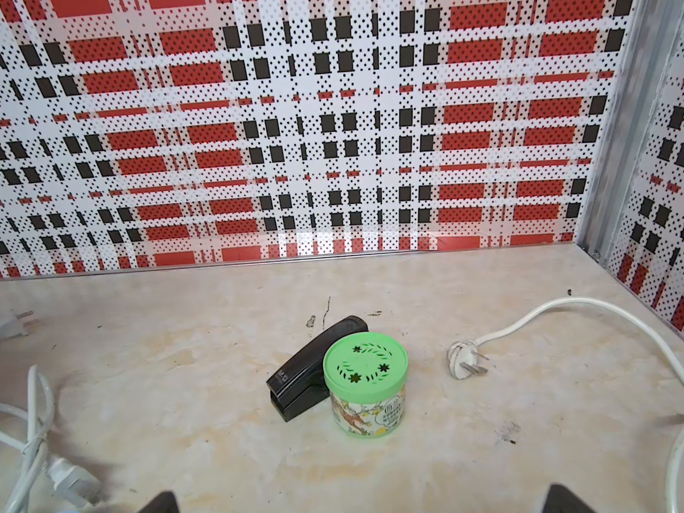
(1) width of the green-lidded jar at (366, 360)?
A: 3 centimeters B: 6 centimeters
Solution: B: 6 centimeters
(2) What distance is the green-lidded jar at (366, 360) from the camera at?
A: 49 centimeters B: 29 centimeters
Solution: B: 29 centimeters
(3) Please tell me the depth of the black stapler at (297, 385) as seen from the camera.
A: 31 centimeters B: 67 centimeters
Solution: A: 31 centimeters
